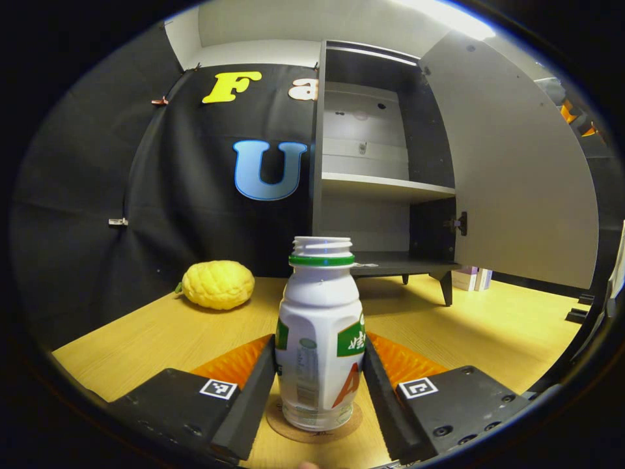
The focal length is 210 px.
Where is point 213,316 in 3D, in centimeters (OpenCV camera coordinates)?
(-20.9, 19.4, 37.3)

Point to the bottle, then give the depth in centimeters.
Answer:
(319, 339), 9.2 centimeters

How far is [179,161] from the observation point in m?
0.681

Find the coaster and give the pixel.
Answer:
(314, 431)

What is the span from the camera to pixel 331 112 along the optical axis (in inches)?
24.45

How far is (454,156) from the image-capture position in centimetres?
38.9

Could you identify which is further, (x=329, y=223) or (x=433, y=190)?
(x=329, y=223)

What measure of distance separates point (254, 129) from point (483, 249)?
88.9cm

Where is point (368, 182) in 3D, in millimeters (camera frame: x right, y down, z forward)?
(106, -111, 371)

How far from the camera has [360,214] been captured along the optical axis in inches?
24.38

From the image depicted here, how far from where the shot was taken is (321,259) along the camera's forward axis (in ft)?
0.335

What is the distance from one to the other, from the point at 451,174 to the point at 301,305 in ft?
1.695

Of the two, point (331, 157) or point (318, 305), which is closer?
point (318, 305)

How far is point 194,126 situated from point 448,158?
956mm

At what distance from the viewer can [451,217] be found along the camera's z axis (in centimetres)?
41.8

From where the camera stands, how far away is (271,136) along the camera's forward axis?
0.751m

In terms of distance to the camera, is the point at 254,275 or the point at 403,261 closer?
the point at 403,261

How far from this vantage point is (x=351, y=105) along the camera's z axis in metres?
0.629

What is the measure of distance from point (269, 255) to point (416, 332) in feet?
1.901
